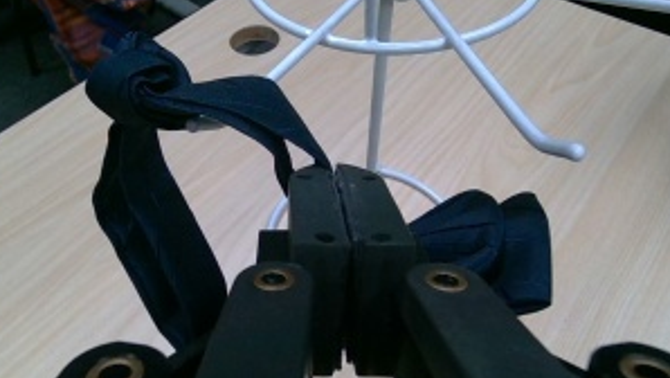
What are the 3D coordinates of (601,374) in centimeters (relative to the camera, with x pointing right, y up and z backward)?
(3.3, -2.3, -6.2)

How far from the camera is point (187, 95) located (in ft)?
0.347

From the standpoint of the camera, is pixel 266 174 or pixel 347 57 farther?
pixel 347 57

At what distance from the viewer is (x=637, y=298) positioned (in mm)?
321

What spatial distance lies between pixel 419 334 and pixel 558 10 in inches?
21.32

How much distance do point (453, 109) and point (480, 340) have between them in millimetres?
383

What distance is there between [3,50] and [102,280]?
5.069ft

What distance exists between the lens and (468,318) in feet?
0.223

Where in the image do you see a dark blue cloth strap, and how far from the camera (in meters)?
(149,208), 0.113 meters

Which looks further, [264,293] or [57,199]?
[57,199]

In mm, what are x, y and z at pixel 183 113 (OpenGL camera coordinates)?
(-34, 17, -108)

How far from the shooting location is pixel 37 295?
0.308 m

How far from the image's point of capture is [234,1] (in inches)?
20.81

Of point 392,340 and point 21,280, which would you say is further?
point 21,280

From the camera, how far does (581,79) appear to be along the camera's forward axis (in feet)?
1.497

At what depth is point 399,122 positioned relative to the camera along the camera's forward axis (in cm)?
41.5

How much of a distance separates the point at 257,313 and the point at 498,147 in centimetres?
36.5

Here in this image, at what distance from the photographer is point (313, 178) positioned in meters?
0.121
